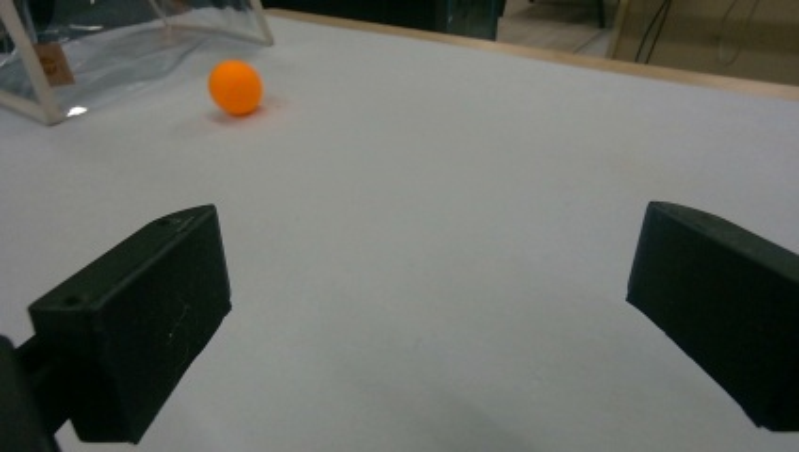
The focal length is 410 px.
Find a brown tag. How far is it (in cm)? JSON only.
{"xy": [48, 51], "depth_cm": 31.4}
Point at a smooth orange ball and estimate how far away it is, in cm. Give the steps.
Pixel: (234, 80)
Endpoints: (234, 61), (234, 113)
Size in the image = 113 - 61 = 52 px
Physical size ≈ 4.0 cm
Distance from the camera = focal length · physical size / size in the image = 410 · 4.0 / 52 = 31.5 cm
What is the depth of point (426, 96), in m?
0.339
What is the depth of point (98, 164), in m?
0.276
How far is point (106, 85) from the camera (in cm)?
39.8
